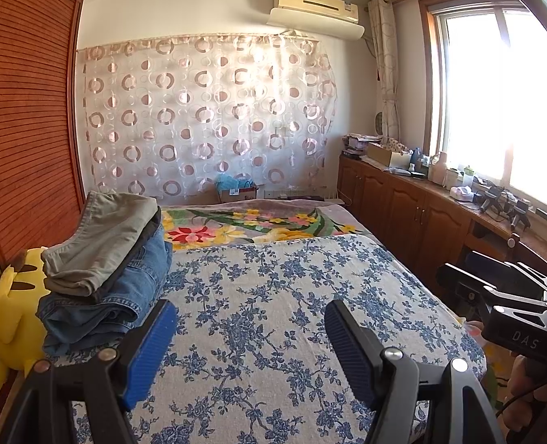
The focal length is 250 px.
From where this photo was taken, how far away is the spot at (136,173) (feet)? Reply in plain English. Answer: The spot at (136,173) appears at a camera distance of 6.2 feet.
When you look at this photo, can you tell me which of the two, the spot at (169,235) or the spot at (170,115), is positioned farther away from the camera that took it? Reply in plain English. Answer: Of the spot at (169,235) and the spot at (170,115), the more distant from the viewpoint is the spot at (170,115).
Compute the depth of the spot at (119,359) in camera coordinates. (in feet) Reply in plain English. Answer: The depth of the spot at (119,359) is 0.2 feet.
Assess if the spot at (235,30) is at a larger distance from the camera than the spot at (341,88). Answer: No.
How far is the spot at (124,82) from me, looking through this camera (feet)? Reply in plain English. Answer: The z-distance from the camera to the spot at (124,82) is 5.1 feet.
